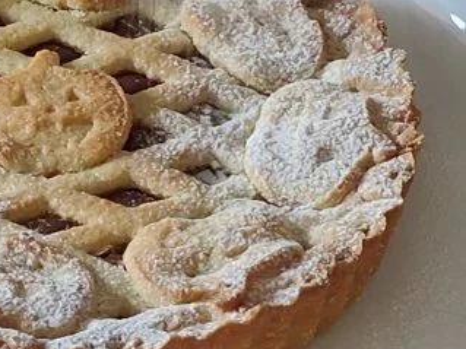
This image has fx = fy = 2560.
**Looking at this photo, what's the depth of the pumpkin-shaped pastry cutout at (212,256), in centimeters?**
85.8 centimeters

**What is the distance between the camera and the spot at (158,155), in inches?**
35.2 inches

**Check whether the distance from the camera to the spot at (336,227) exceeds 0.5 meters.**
yes

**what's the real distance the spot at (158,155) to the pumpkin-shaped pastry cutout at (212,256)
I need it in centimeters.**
5.3 centimeters

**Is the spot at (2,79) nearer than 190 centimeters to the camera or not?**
yes

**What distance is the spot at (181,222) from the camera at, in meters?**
0.867 meters

